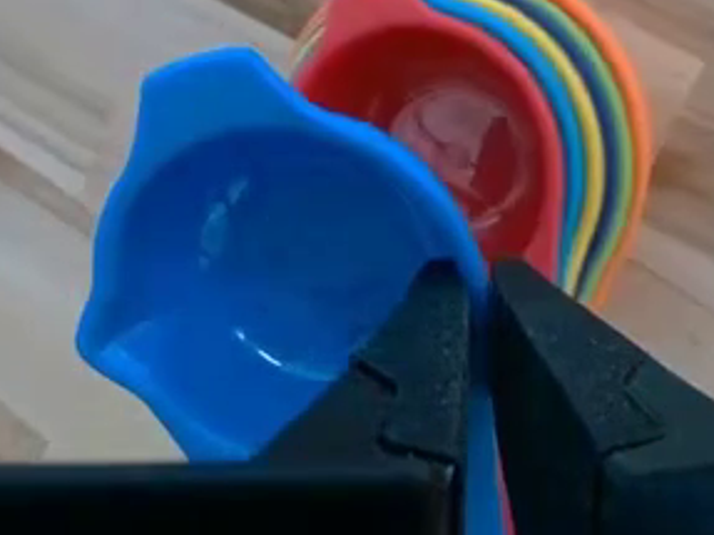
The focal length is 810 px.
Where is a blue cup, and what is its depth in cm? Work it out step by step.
Position in the image: (245, 265)
Edge pixels: (78, 333), (408, 150)
Span in the image = √((408 − 78)² + (333 − 150)²) = 377 px
Physical span ≈ 5.4 cm
Distance = focal length × physical span / span in the image = 810 × 5.4 / 377 = 11.6 cm
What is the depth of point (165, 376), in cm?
11.8
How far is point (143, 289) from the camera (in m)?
0.12
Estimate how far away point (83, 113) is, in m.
0.28
